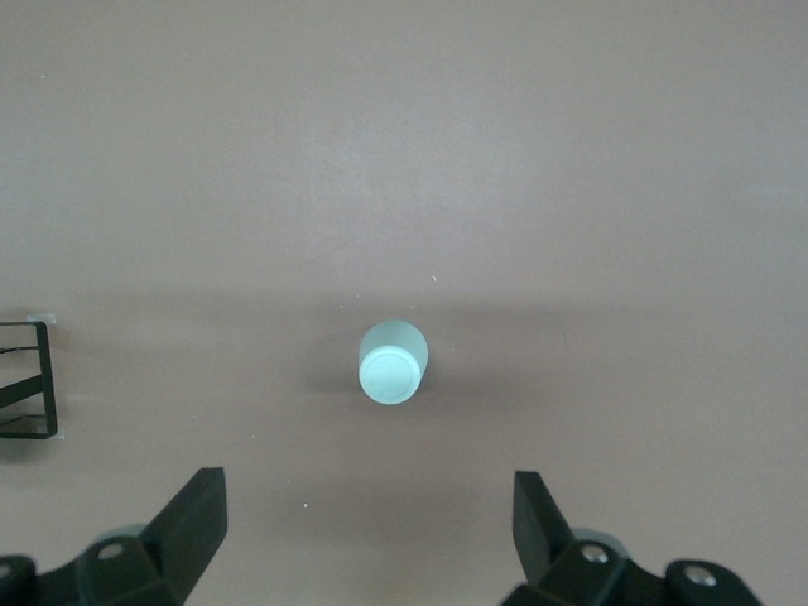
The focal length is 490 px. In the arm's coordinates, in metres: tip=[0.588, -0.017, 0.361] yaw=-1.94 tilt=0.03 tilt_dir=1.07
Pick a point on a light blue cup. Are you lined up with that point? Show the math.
Light blue cup: at (394, 352)
Where the gripper would land: (402, 324)
Gap right in the picture ≈ -0.006 m
Gap up in the picture ≈ -0.015 m
Picture right, in the arm's axes = (cos(yaw), sin(yaw)) = (cos(-1.94), sin(-1.94)) = (-0.361, -0.933)
Picture up, in the arm's axes = (-sin(yaw), cos(yaw)) = (0.933, -0.361)
Move = gap right · picture right + gap up · picture up = -0.006 · (-0.361, -0.933) + (-0.015) · (0.933, -0.361) = (-0.012, 0.011) m
Goal = tip + move = (0.588, -0.017) + (-0.012, 0.011) = (0.576, -0.006) m
Length of the move = √((-0.012)² + 0.011²) = 0.016 m
Lined up (within 0.02 m)? 0.016 < 0.02, so yes
